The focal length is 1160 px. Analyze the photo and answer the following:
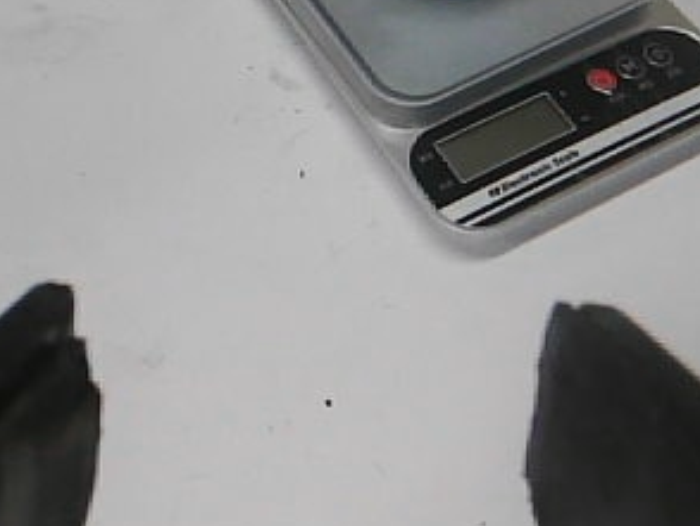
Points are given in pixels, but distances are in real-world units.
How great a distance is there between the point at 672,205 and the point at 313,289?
0.147 m

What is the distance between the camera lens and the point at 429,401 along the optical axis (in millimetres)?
423

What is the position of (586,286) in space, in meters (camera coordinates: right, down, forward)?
(0.089, 0.009, 0.448)

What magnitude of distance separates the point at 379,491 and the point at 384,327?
60 mm

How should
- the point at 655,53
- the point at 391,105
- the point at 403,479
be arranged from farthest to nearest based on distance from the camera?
the point at 655,53 > the point at 391,105 > the point at 403,479

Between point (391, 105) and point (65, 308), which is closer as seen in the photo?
point (65, 308)

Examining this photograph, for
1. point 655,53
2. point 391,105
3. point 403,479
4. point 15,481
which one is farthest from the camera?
point 655,53

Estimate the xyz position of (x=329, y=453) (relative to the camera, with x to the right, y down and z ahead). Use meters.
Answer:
(-0.007, 0.064, 0.412)

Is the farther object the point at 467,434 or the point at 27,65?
the point at 27,65

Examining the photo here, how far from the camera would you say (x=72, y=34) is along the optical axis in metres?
0.500

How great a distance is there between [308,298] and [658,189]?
0.486ft

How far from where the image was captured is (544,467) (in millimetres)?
121

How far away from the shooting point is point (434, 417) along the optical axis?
42.0 cm

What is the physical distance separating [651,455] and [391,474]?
317 mm

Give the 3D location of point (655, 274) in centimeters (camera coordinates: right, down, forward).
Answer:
(11.6, 0.4, 45.1)

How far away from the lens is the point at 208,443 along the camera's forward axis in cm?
41.3

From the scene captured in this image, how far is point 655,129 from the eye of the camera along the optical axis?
0.458m

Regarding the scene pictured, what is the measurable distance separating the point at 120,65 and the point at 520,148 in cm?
17.4

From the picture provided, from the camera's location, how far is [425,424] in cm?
41.8

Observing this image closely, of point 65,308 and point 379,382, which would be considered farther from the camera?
point 379,382

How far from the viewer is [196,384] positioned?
423mm

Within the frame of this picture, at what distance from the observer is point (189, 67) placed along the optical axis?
0.493m

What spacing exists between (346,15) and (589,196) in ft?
0.396
